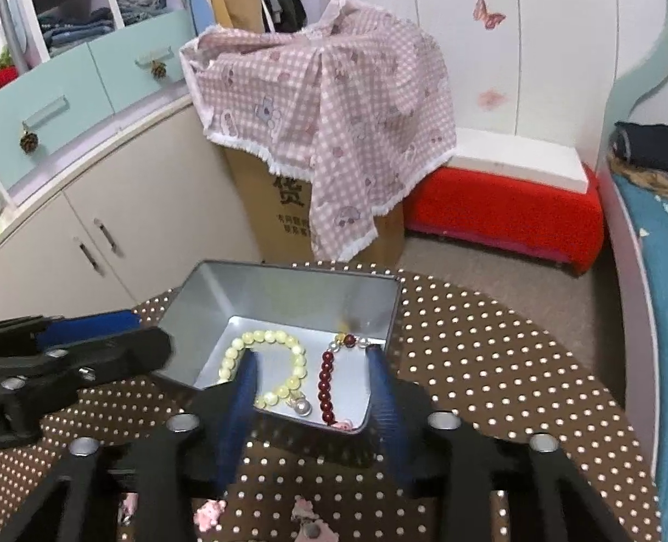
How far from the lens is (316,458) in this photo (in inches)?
7.25

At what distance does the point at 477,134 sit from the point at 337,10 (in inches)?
28.58

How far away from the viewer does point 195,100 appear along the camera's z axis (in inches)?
32.21

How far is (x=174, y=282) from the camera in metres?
0.952

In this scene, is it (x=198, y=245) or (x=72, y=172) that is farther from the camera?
(x=198, y=245)

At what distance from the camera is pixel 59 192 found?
57.4 centimetres

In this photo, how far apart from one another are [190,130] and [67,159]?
36.5cm

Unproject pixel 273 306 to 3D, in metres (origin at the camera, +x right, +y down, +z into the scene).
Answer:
(-0.044, 0.026, 0.244)

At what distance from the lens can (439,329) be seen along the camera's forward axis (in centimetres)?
23.9

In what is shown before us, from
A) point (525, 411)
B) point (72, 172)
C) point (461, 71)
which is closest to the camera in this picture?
point (525, 411)

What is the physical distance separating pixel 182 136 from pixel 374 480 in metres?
0.955

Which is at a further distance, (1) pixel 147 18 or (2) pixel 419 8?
(2) pixel 419 8

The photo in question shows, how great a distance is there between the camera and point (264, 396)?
213 mm

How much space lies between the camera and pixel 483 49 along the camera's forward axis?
3.293 feet

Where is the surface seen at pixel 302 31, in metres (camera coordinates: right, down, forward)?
(-0.099, -0.901, 1.042)

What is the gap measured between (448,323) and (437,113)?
104.6cm

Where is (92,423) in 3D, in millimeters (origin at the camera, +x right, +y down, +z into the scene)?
(-202, 129, 212)

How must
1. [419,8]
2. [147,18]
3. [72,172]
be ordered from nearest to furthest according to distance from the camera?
[72,172] → [147,18] → [419,8]

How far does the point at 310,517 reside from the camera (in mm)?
155

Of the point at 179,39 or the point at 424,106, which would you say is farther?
the point at 424,106

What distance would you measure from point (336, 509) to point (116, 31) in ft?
3.609

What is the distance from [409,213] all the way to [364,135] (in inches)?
22.22

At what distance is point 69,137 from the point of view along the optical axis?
627 millimetres
